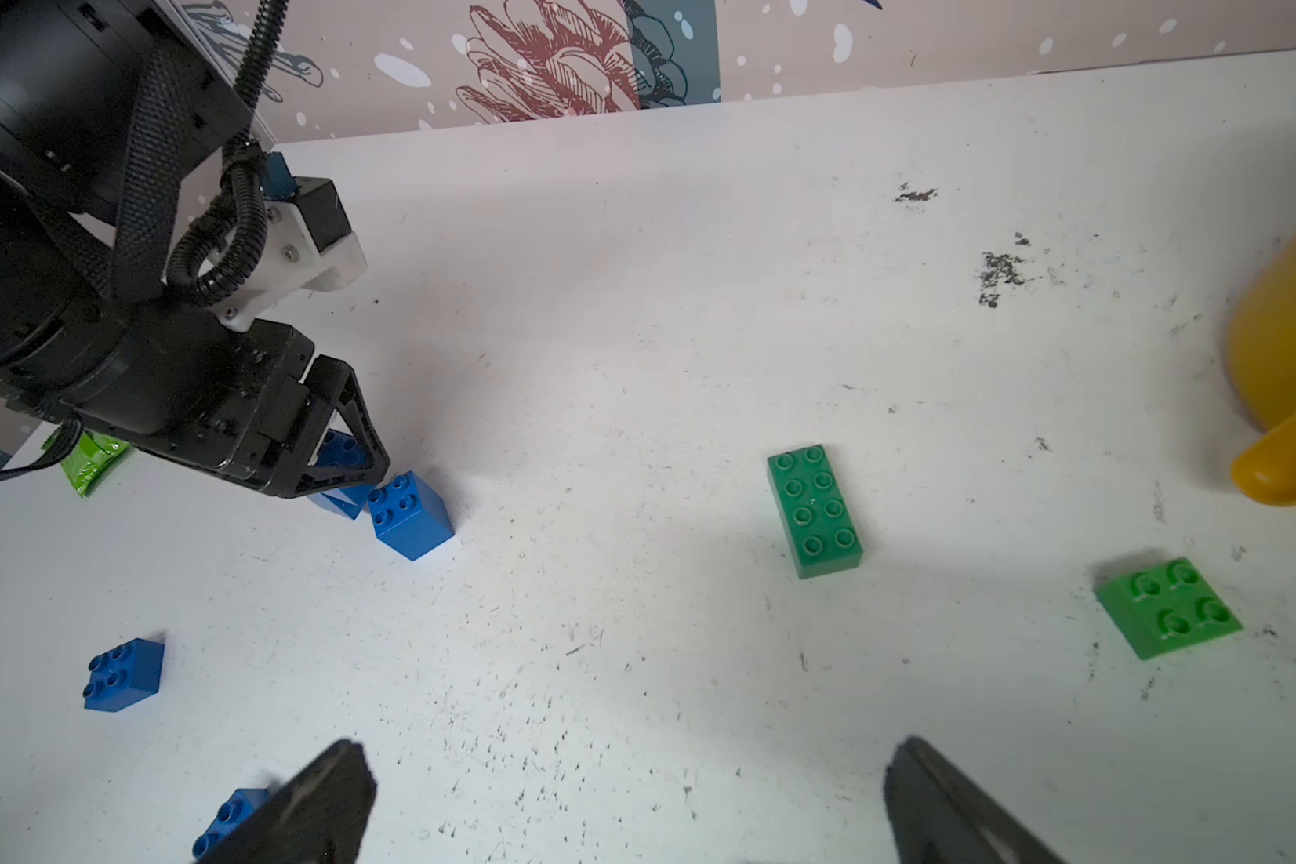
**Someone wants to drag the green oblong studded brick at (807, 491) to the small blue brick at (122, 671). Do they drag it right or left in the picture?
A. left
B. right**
A.

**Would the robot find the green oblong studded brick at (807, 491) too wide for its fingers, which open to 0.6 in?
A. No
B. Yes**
B.

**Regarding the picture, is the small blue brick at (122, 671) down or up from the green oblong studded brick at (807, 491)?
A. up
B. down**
B.

